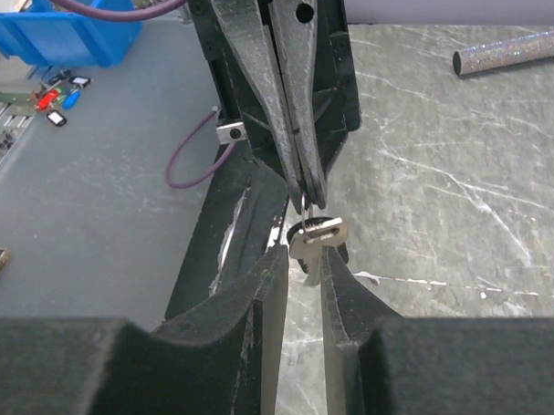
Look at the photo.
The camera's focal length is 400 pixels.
Question: Along the viewing direction, how far away is pixel (x=256, y=364)? Tell me briefly.
Answer: 0.080m, roughly.

Question: how about pixel (x=34, y=309), is it farther than 0.9m from the camera
Answer: nope

Question: Looking at this photo, would you say pixel (x=549, y=217) is nearer to the camera than pixel (x=411, y=331)?
Answer: nope

